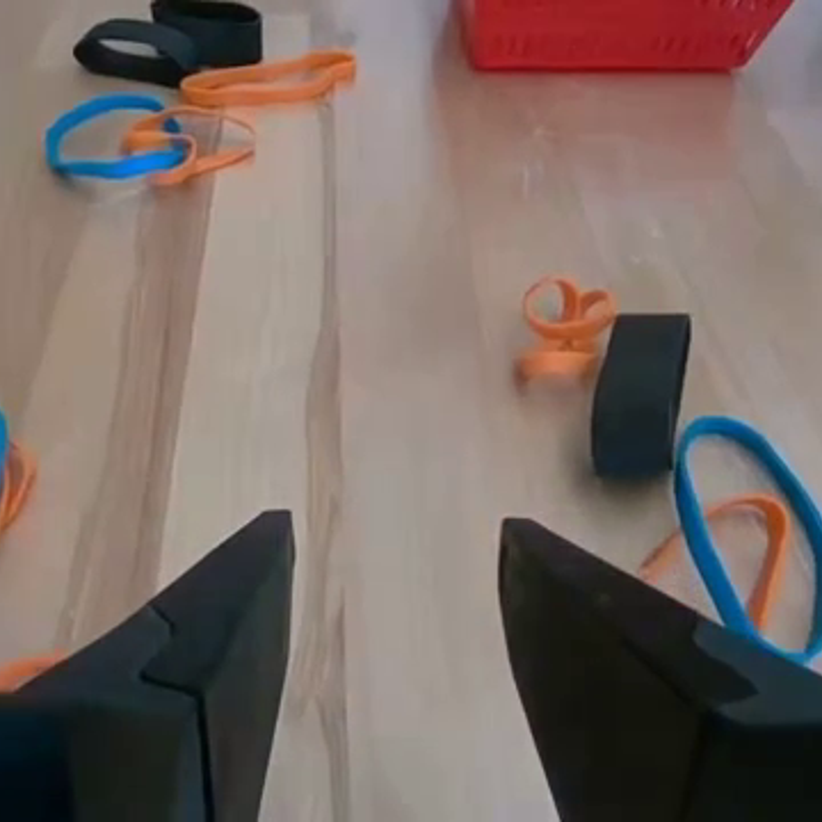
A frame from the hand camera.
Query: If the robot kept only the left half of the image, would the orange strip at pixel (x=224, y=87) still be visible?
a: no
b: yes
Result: b
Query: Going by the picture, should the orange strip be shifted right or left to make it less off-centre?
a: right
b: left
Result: a
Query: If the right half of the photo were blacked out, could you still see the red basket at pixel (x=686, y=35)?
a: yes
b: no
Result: b
